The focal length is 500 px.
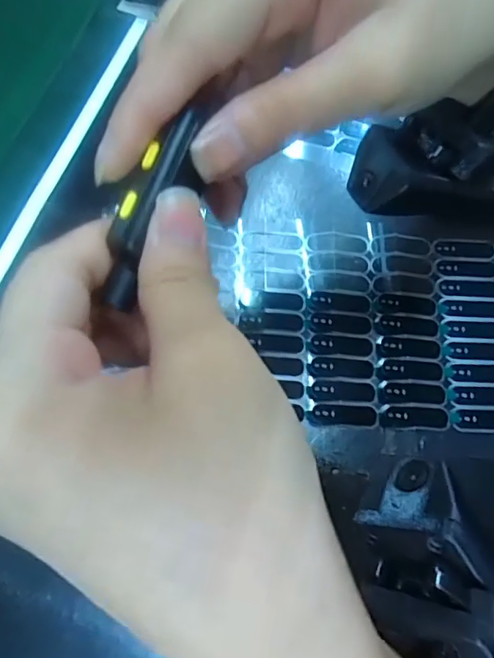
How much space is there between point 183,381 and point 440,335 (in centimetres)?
24.1

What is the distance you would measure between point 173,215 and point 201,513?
0.222 feet

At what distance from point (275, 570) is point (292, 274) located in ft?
0.755

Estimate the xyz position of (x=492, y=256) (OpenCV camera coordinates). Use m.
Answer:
(0.156, -0.047, 0.316)

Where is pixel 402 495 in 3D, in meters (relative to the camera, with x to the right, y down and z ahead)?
(0.045, 0.049, 0.150)

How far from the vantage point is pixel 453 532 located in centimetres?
13.4

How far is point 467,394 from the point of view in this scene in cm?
28.9

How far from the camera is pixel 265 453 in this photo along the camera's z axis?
96mm

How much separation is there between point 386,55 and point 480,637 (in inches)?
5.72

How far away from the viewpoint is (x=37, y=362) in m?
0.091

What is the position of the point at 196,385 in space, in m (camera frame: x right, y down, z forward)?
(-0.009, 0.010, 0.095)

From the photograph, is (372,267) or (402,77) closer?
(402,77)

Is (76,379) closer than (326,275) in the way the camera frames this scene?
Yes

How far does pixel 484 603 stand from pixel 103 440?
11.2cm

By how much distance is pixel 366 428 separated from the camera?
0.282 metres

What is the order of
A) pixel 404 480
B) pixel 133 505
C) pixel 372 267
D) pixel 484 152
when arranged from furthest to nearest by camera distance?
pixel 372 267 → pixel 484 152 → pixel 404 480 → pixel 133 505

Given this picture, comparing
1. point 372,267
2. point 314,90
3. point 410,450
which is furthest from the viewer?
point 372,267

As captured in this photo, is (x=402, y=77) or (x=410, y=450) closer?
(x=402, y=77)

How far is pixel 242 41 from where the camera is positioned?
0.115 metres

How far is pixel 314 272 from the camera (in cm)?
30.5

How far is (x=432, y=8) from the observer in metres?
0.120

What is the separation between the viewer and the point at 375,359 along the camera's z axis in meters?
0.294

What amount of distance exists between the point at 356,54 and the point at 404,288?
0.204m
